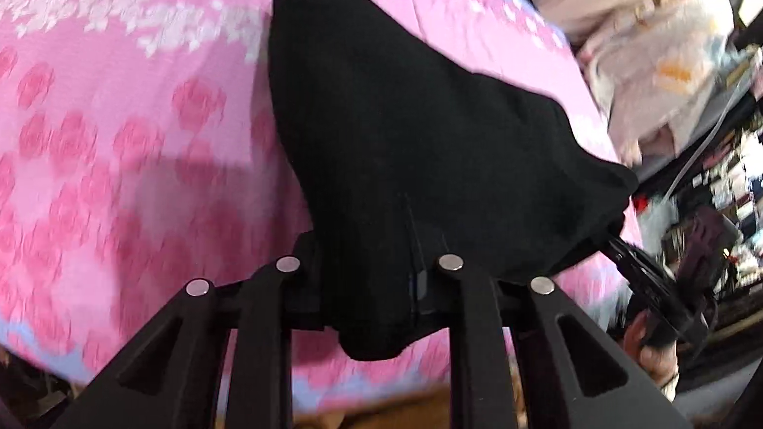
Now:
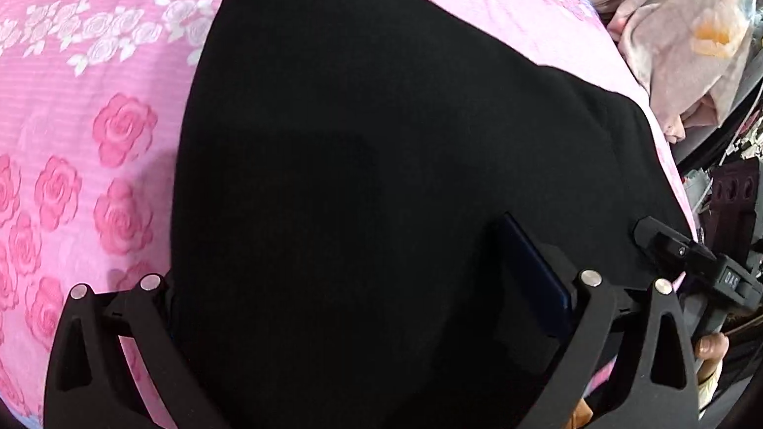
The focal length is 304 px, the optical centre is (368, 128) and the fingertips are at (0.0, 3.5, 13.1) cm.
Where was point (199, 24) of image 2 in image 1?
[251, 31]
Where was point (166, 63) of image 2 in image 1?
[228, 59]
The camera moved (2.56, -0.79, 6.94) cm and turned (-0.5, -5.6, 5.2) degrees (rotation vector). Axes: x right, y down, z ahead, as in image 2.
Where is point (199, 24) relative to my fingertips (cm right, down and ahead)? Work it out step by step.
In image 1: (251, 31)
Lens distortion: too large to triangulate
Estimated depth ≈ 15.6 cm
Right of the camera ≈ -10.3 cm
Down from the camera ≈ -6.3 cm
From the fingertips = (right, down, depth) - fingertips = (-10.3, -6.3, 15.6) - (0.0, 3.5, 13.1) = (-10.3, -9.8, 2.5) cm
Between the fingers? no
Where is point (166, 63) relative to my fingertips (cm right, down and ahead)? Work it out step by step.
In image 1: (228, 59)
Lens distortion: too large to triangulate
Estimated depth ≈ 13.5 cm
Right of the camera ≈ -10.9 cm
Down from the camera ≈ -3.5 cm
From the fingertips = (right, down, depth) - fingertips = (-10.9, -3.5, 13.5) - (0.0, 3.5, 13.1) = (-10.9, -7.0, 0.4) cm
Between the fingers? no
